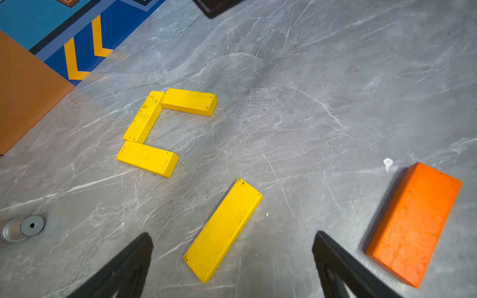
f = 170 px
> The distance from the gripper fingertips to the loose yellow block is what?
0.074 metres.
